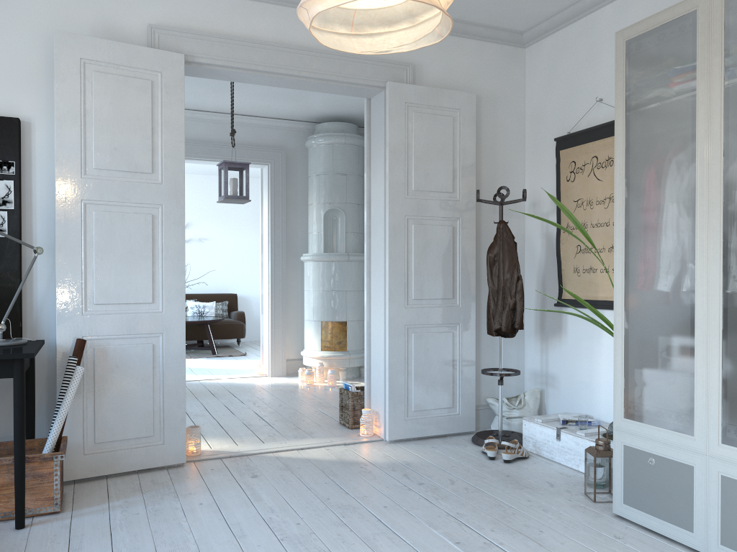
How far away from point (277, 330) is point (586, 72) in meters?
4.20

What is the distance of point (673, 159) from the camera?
5.07m

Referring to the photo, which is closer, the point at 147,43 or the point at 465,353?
the point at 147,43

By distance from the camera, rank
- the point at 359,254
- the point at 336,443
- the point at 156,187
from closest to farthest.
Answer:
the point at 156,187, the point at 336,443, the point at 359,254

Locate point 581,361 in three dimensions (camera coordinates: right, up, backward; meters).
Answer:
(1.38, -0.47, -4.12)

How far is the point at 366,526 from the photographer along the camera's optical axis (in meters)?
2.77

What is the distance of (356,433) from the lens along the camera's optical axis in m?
4.44

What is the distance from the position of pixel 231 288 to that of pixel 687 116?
7.63 meters

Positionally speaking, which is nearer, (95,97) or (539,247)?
(95,97)

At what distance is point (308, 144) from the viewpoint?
6.84m

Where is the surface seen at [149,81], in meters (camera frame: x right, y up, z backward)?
(-1.21, 1.14, -3.51)

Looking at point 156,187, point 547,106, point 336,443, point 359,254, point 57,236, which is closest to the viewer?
point 57,236

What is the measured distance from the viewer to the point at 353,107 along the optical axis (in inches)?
254

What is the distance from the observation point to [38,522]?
2810 millimetres

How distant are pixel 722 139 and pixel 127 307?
9.59 ft

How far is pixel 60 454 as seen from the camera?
2889mm

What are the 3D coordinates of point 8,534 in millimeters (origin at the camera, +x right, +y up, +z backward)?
(-1509, -1037, -2678)

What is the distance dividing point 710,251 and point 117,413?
2957 millimetres

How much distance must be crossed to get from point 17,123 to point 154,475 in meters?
1.99

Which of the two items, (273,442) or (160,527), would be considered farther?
(273,442)

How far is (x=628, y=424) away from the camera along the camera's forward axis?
2797 mm

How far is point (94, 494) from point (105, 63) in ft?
7.33

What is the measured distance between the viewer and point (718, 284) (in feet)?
7.85
